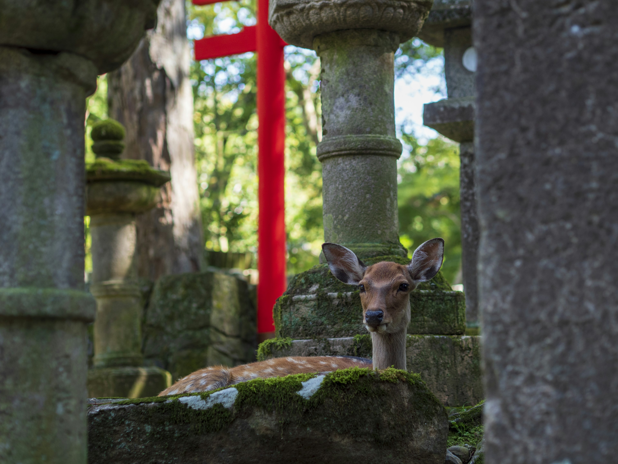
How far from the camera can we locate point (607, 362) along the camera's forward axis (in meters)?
1.75

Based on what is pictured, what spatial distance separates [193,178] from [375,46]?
6.99m

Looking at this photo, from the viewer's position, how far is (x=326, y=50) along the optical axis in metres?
5.43

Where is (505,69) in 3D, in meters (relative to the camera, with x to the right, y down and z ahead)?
(0.52, -0.43, 1.89)

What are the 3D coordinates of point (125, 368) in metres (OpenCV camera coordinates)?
(-2.17, 1.61, 8.44)

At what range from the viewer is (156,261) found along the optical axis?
37.2 feet

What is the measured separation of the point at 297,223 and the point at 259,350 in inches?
676

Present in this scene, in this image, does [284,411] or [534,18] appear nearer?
[534,18]

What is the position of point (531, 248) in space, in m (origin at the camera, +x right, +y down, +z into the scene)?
(0.57, 0.04, 1.83)

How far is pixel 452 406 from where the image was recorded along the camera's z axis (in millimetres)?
4777

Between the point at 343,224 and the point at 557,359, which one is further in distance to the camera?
the point at 343,224

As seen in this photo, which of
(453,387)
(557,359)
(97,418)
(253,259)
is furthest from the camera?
(253,259)

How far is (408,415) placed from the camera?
10.4 feet

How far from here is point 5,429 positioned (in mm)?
2180

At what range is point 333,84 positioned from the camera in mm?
5414

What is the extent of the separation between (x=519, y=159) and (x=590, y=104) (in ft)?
0.71

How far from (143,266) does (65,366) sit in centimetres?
922

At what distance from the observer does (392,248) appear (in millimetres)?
5324

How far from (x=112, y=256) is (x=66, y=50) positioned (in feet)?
21.2

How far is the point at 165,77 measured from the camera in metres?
11.8

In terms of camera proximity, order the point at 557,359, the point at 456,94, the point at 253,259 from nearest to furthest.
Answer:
the point at 557,359, the point at 456,94, the point at 253,259

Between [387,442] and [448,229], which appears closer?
[387,442]

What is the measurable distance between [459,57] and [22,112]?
244 inches
